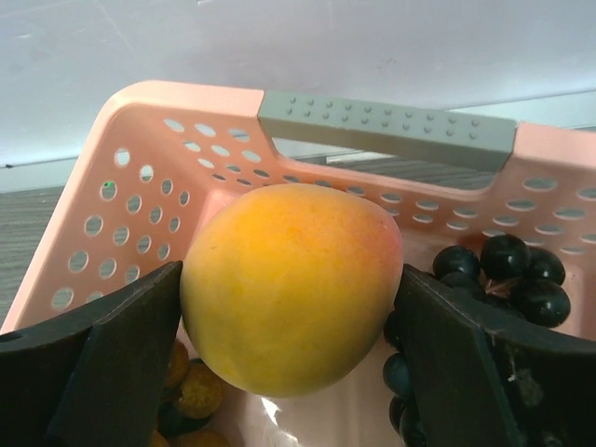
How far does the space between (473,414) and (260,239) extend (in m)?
0.071

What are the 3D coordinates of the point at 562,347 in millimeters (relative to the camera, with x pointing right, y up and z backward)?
(46, -20, -61)

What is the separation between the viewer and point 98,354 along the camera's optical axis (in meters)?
0.083

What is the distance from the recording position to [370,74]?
186 mm

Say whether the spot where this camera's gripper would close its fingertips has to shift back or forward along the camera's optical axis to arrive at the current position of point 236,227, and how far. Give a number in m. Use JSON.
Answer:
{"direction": "back", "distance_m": 0.031}

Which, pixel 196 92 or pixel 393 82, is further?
pixel 393 82

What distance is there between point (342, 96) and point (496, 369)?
16.3 cm

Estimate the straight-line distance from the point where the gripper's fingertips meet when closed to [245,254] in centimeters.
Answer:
4.1

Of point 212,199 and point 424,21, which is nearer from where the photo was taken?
point 424,21

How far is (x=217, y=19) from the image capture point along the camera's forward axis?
155 mm

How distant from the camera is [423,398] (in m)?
0.115

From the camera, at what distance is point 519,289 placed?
138 millimetres

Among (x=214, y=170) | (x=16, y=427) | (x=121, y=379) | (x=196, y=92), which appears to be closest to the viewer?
(x=16, y=427)

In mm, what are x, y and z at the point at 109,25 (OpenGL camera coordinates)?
(-79, 87, -157)

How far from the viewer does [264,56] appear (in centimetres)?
17.4

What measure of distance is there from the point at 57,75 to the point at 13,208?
0.113 m

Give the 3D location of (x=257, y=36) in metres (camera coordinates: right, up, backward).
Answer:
(-0.016, 0.086, -0.164)

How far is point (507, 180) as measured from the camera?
0.357 ft

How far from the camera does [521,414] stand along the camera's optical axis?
0.067m

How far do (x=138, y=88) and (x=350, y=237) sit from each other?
3.73 inches

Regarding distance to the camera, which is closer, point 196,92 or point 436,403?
point 436,403

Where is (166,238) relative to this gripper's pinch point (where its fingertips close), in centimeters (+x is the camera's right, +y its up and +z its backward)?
(-6.2, 1.2, -3.5)

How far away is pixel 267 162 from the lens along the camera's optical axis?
149 mm

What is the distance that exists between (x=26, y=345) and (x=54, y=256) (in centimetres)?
7.9

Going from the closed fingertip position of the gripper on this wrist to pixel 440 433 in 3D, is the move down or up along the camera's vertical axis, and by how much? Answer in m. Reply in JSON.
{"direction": "down", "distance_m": 0.040}

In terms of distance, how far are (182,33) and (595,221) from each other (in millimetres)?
174

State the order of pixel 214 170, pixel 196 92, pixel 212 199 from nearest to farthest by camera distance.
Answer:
pixel 196 92 → pixel 214 170 → pixel 212 199
